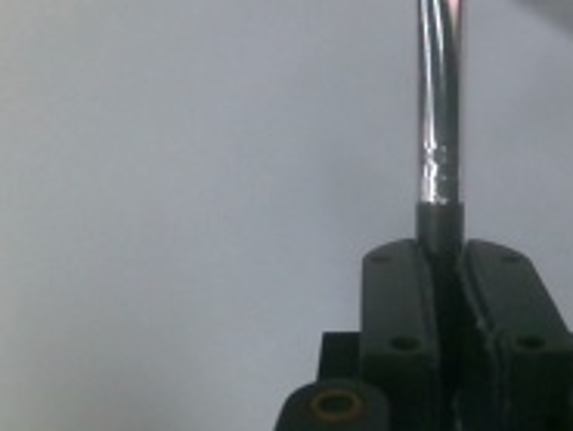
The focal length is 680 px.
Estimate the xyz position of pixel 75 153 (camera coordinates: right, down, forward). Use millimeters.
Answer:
(-63, -19, 219)

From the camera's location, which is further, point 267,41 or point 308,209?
point 267,41

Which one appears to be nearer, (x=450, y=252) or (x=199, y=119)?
(x=450, y=252)

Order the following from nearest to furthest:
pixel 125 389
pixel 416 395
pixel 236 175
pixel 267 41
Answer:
pixel 416 395, pixel 125 389, pixel 236 175, pixel 267 41

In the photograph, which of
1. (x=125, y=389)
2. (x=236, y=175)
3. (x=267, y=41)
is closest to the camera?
(x=125, y=389)

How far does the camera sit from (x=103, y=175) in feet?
0.693

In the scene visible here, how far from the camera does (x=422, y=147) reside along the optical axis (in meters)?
0.088

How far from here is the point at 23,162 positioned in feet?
0.733

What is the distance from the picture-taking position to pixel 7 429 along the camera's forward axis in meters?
0.179

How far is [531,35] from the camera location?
191 millimetres

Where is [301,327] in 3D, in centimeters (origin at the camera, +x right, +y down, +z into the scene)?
(0.4, 2.8, 16.8)

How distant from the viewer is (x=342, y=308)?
0.548ft

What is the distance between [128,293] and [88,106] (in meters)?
0.071

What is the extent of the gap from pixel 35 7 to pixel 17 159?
6.6cm

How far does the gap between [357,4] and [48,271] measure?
4.83 inches

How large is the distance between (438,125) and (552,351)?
3.3 cm

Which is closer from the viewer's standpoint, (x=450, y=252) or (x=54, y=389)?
(x=450, y=252)

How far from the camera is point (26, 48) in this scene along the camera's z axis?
0.250 meters

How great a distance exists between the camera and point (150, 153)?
21.0 centimetres

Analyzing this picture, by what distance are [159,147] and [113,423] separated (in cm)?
8.2

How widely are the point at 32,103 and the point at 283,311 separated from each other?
11.9 centimetres

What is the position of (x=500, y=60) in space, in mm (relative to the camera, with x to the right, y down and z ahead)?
(62, -45, 190)

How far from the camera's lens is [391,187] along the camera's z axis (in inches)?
7.08
